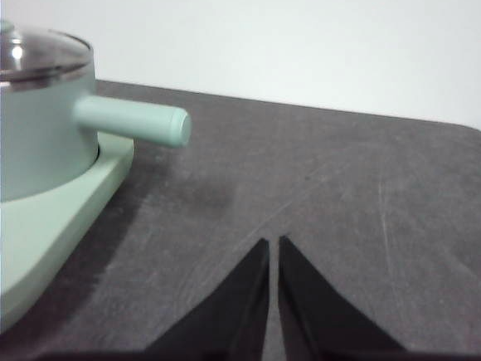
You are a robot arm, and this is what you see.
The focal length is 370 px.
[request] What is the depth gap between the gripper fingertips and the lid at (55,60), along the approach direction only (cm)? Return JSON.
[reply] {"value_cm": 17.5}
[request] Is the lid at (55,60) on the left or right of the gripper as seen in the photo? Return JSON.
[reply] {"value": "left"}
